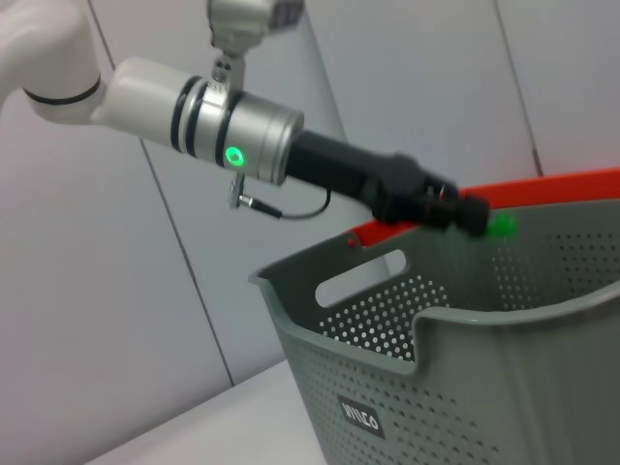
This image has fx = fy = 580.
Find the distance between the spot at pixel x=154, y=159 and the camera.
81.9 centimeters.

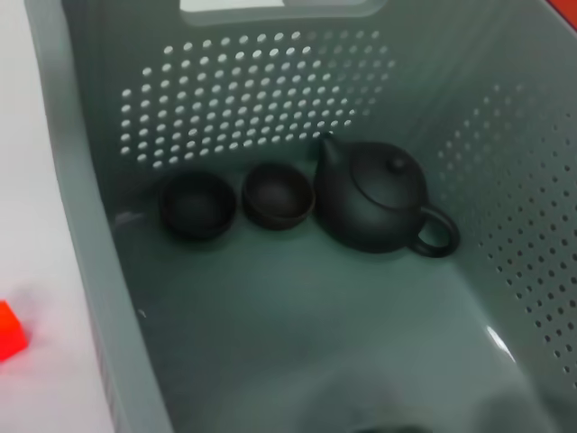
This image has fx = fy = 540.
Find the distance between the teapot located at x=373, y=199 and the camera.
34.1 centimeters.

